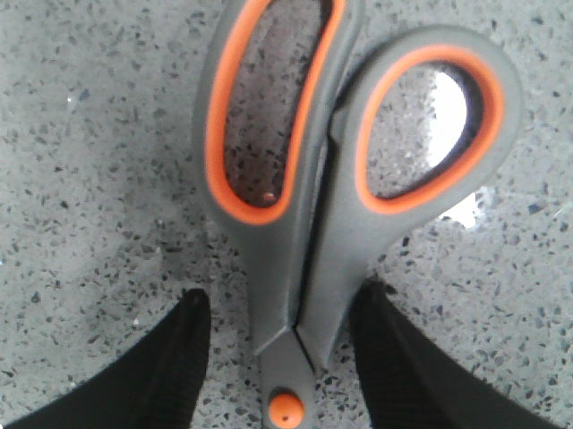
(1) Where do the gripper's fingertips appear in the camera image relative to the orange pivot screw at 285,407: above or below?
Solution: In the camera image, the gripper's fingertips are above the orange pivot screw at 285,407.
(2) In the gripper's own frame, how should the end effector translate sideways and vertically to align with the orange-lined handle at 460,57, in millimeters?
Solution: In the gripper frame, pointing the fingers straight at the orange-lined handle at 460,57 calls for a shift of 43 mm right and 66 mm up.
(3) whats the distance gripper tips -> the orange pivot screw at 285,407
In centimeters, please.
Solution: Around 2.9 cm to the orange pivot screw at 285,407.
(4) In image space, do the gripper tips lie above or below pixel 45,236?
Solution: In the picture, the gripper tips are below pixel 45,236.
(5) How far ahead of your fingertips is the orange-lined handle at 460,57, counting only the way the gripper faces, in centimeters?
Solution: 1.6 cm ahead.
